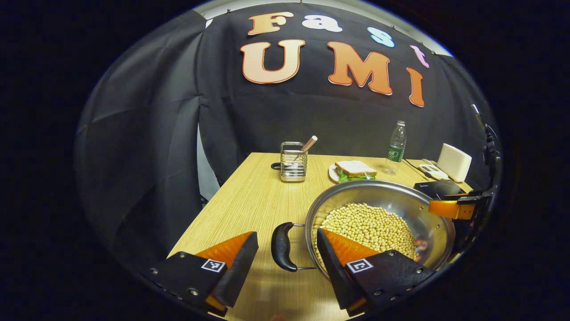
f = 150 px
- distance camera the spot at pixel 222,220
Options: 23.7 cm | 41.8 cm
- 23.7 cm
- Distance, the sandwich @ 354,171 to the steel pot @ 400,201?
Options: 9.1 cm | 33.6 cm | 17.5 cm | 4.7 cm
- 17.5 cm
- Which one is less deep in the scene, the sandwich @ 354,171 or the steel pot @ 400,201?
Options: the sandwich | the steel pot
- the steel pot
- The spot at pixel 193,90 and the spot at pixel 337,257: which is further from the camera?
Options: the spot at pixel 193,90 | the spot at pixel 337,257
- the spot at pixel 193,90
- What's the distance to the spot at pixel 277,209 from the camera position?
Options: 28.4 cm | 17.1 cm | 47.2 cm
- 28.4 cm
